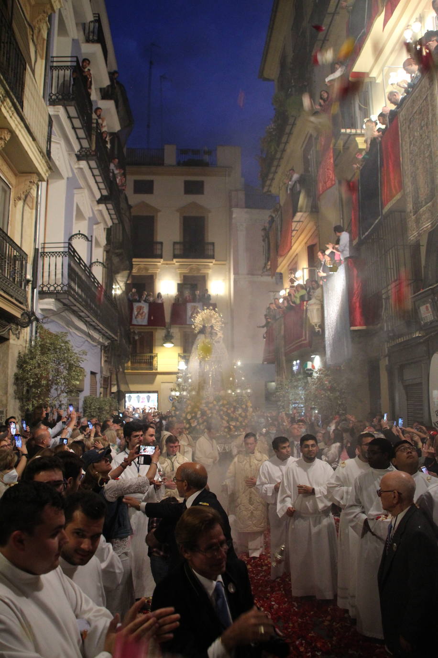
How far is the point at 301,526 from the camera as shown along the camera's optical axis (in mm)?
5875

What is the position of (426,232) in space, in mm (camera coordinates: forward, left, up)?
(7453, -3023, 1405)

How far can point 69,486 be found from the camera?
149 inches

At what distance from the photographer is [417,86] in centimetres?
744

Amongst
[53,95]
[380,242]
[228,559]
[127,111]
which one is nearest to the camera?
[228,559]

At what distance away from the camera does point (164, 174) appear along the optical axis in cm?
3522

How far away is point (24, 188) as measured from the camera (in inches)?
432

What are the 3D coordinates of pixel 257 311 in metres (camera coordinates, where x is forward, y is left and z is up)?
(30.98, -2.36, 1.03)

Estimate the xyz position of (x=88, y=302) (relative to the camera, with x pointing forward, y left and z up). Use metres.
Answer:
(15.11, 3.87, 0.77)

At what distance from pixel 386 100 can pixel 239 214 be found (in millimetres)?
22409

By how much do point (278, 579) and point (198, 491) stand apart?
11.0ft

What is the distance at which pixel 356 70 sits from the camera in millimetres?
11836

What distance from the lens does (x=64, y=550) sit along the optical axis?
266cm

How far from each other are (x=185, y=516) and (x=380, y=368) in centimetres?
898

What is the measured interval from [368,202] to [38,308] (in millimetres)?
7791

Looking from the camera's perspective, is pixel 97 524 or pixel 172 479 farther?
pixel 172 479

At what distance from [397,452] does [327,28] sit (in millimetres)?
14261

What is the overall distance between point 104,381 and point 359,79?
50.1 feet

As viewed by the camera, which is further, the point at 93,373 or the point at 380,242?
the point at 93,373

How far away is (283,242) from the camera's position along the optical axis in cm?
2002

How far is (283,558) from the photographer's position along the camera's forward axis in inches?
252

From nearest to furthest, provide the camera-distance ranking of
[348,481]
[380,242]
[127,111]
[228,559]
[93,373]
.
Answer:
[228,559] < [348,481] < [380,242] < [93,373] < [127,111]

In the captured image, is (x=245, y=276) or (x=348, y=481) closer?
(x=348, y=481)
